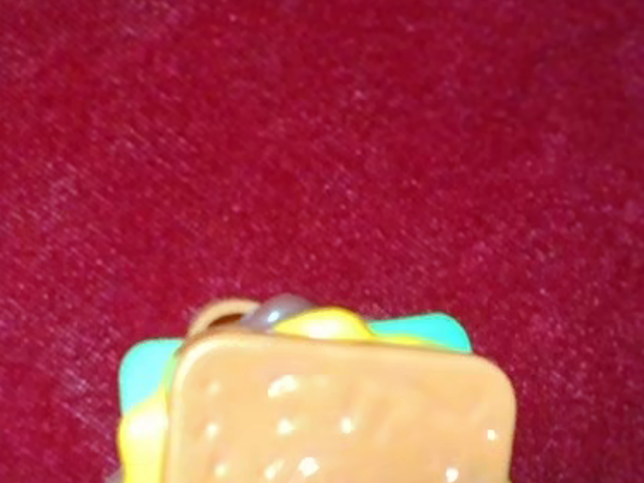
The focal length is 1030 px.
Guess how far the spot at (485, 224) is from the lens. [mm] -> 166 mm
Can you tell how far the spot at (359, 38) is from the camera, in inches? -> 6.3 in
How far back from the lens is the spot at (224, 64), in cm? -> 15.7 cm
